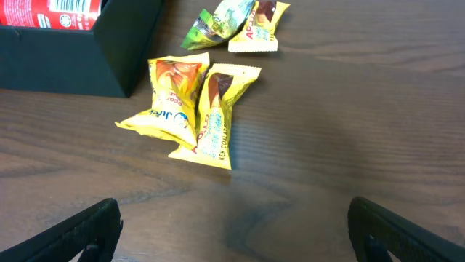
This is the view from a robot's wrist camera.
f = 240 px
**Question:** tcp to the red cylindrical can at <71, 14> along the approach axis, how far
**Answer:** Looks like 0.144 m.

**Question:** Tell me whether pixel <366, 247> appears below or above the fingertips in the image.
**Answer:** In the image, pixel <366, 247> is below the fingertips.

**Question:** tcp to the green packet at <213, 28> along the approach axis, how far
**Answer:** Looks like 0.208 m.

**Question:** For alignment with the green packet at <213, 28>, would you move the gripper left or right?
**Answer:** Left, as far as I can tell.

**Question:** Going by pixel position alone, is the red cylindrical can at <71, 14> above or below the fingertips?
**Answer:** In the image, the red cylindrical can at <71, 14> is above the fingertips.

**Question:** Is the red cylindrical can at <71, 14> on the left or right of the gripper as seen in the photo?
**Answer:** Left, as far as I can tell.

